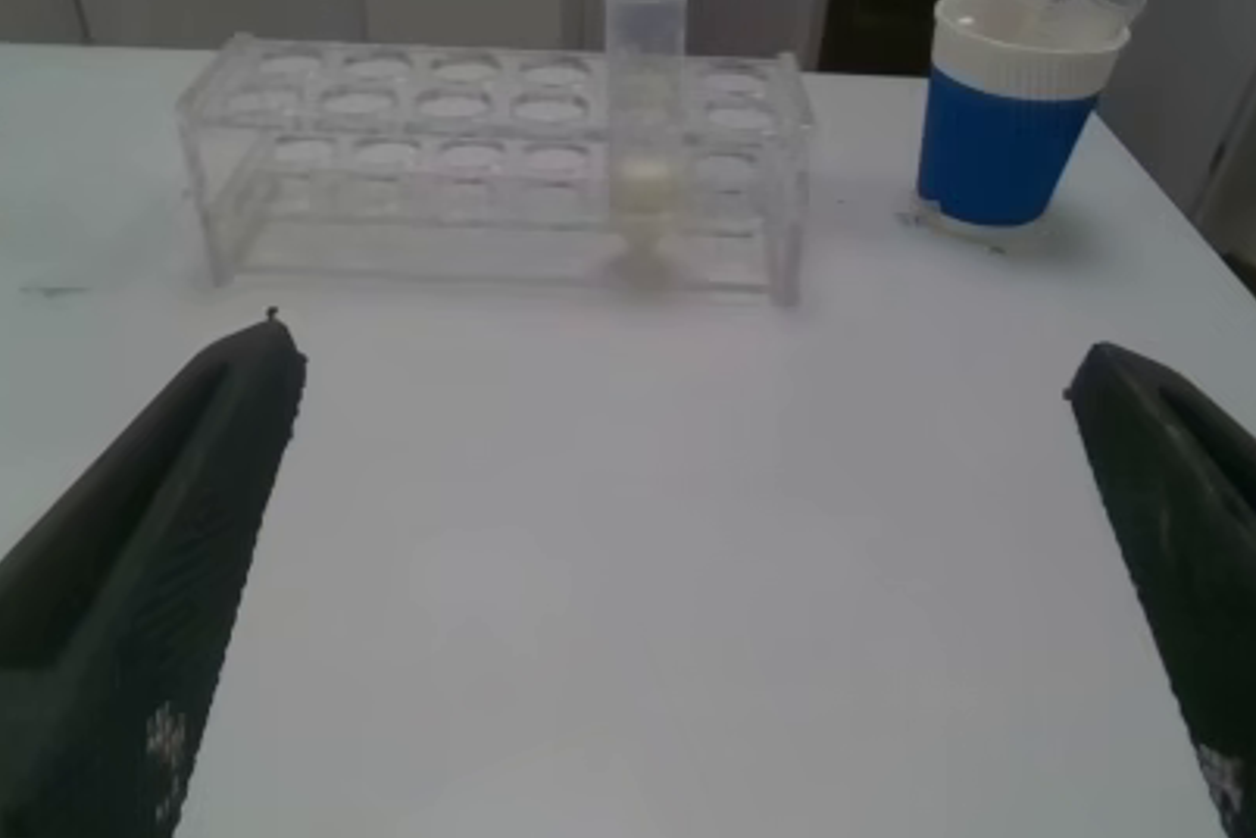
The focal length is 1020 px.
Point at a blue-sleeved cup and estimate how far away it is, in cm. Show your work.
Pixel: (1016, 70)
Edges: (930, 79), (1072, 144)
Size in the image = √((1072 - 930)² + (144 - 79)²) = 156 px
Physical size ≈ 6.5 cm
Distance from the camera = focal length × physical size / size in the image = 1020 × 6.5 / 156 = 42.5 cm
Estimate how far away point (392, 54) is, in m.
0.428
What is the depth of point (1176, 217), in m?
0.480
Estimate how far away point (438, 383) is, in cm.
36.8
